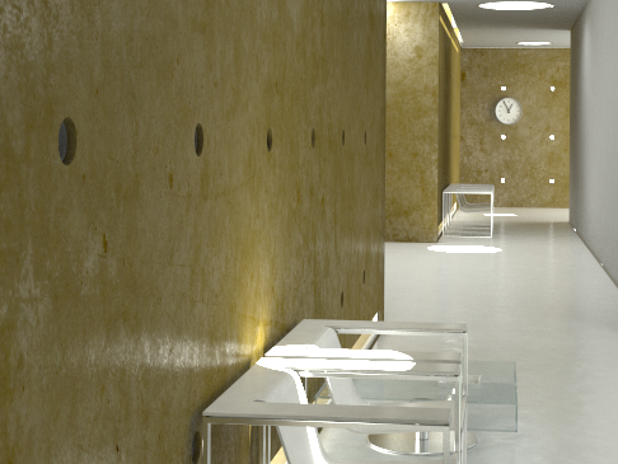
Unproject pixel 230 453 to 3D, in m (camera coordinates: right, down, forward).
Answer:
(-0.25, 0.72, 3.82)

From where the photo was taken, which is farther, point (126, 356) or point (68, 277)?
point (126, 356)

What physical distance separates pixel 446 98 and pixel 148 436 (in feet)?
49.5

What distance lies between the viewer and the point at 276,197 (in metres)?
4.46

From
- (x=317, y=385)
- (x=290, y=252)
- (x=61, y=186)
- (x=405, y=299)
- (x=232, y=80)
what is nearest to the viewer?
(x=61, y=186)

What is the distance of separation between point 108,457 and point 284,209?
6.85 ft

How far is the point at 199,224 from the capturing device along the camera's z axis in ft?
11.0

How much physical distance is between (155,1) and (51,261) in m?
0.88

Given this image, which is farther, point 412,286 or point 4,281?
point 412,286

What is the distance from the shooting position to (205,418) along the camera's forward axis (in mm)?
3330

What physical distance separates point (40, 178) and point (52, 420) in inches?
19.2

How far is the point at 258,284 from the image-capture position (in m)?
4.18

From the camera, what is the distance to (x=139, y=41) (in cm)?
275

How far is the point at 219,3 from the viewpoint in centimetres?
349

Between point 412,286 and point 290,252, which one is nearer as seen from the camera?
point 290,252

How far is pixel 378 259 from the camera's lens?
26.7ft

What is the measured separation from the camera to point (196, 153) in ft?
11.0

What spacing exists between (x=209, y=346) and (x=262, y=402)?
24 centimetres

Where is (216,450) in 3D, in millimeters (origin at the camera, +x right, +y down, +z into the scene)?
(-285, 679, 3631)

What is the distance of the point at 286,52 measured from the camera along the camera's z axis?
15.0ft

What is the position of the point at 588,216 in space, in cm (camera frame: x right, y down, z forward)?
(374, -20, 1494)

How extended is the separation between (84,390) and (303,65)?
2.74m

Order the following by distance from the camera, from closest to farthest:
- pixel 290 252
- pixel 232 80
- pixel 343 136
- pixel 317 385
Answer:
pixel 232 80 < pixel 290 252 < pixel 317 385 < pixel 343 136
